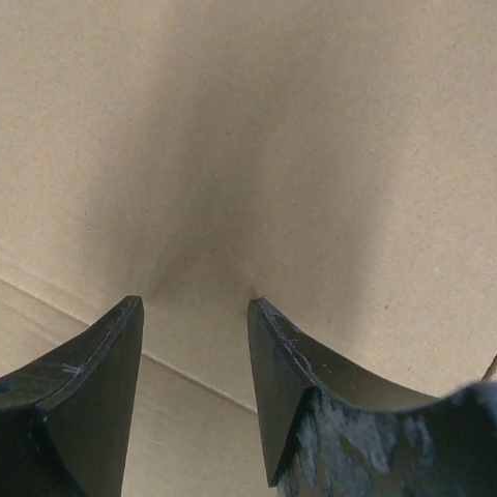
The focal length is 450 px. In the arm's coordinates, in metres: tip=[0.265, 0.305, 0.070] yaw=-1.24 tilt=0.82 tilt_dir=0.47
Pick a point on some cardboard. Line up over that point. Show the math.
Cardboard: at (343, 159)
Where the gripper would land: (195, 307)
Offset right in the image ≈ 0.048 m
Offset up in the image ≈ 0.048 m
Image right, in the arm's axes = (cos(yaw), sin(yaw)) = (cos(-1.24), sin(-1.24)) = (0.325, -0.946)
Image up, in the arm's axes = (-sin(yaw), cos(yaw)) = (0.946, 0.325)
Move = offset right × image right + offset up × image up = 0.048 × (0.325, -0.946) + 0.048 × (0.946, 0.325) = (0.061, -0.030) m
Goal = tip + move = (0.265, 0.305) + (0.061, -0.030) = (0.326, 0.275) m
Length of the move = √(0.061² + (-0.030)²) = 0.068 m
Lined up before moving (within 0.02 m)? 0.068 ≥ 0.02, so no
